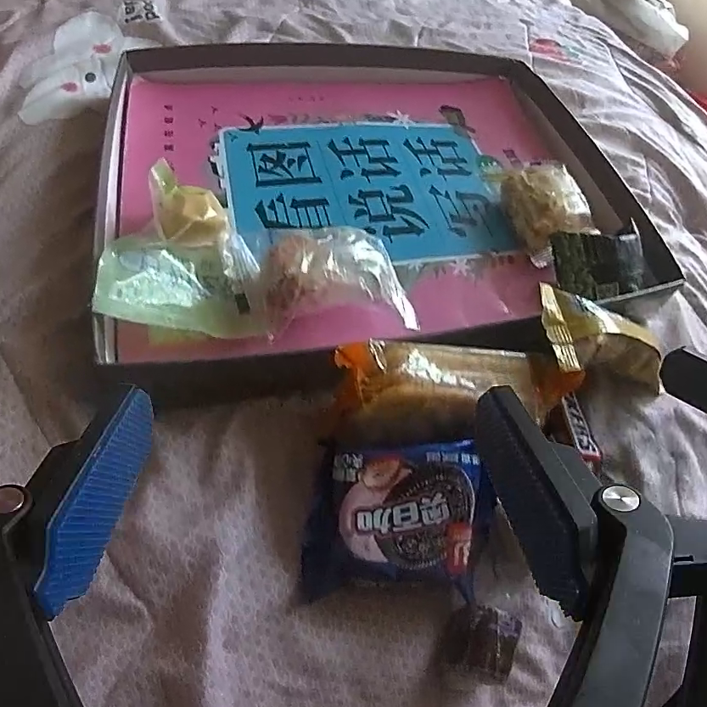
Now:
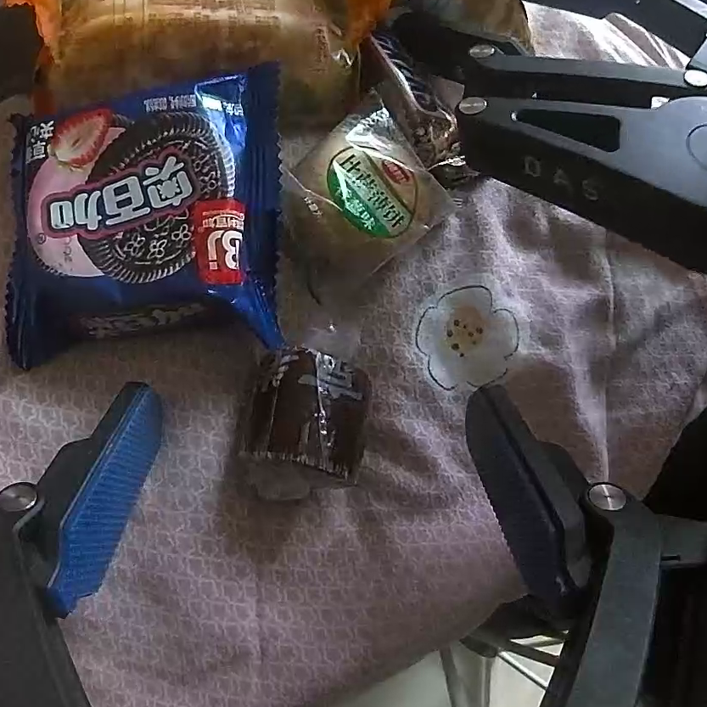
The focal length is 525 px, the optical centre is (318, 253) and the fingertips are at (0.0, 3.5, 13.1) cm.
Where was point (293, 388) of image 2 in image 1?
[484, 631]
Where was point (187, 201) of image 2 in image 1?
[445, 522]
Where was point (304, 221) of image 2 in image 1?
[501, 532]
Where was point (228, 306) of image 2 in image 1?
[456, 583]
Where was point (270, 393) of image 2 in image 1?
[468, 632]
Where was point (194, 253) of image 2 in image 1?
[446, 554]
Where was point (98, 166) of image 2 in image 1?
[391, 493]
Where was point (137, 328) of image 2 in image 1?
[389, 586]
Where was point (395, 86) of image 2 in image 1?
[567, 434]
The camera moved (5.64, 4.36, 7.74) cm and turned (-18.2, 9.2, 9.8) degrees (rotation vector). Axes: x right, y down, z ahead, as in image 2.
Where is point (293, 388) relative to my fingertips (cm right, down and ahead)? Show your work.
Match in image 1: (484, 631)
Lens distortion: too large to triangulate
Depth ≈ 11.2 cm
Right of the camera = (x − centre x) × depth ÷ focal length = (293 − 318) × 11.2 ÷ 525 = -0.5 cm
Down from the camera = (y − centre y) × depth ÷ focal length = (388 − 253) × 11.2 ÷ 525 = 2.9 cm
Offset = (right, down, depth) − fingertips = (-0.5, 2.9, 11.2) − (0.0, 3.5, 13.1) = (-0.5, -0.6, -1.9) cm
Is that point where the fingertips would close? yes
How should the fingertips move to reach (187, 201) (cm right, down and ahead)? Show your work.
Match in image 1: (445, 522)
Lens distortion: too large to triangulate
Depth ≈ 11.4 cm
Right of the camera = (x − centre x) × depth ÷ focal length = (187 − 318) × 11.4 ÷ 525 = -2.8 cm
Down from the camera = (y − centre y) × depth ÷ focal length = (201 − 253) × 11.4 ÷ 525 = -1.1 cm
Offset = (right, down, depth) − fingertips = (-2.8, -1.1, 11.4) − (0.0, 3.5, 13.1) = (-2.8, -4.6, -1.7) cm
Is that point where the fingertips would close? no
